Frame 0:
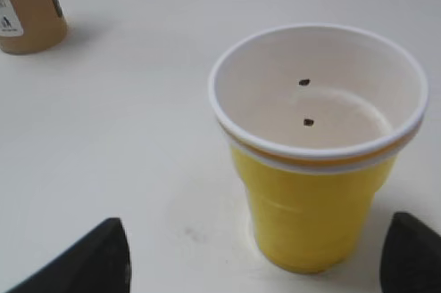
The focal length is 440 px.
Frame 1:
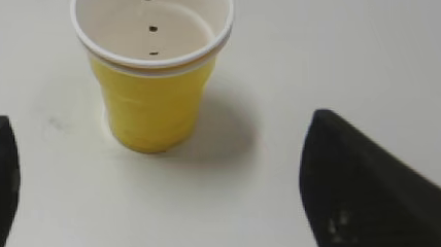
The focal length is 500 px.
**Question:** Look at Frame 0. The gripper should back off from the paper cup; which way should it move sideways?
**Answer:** left

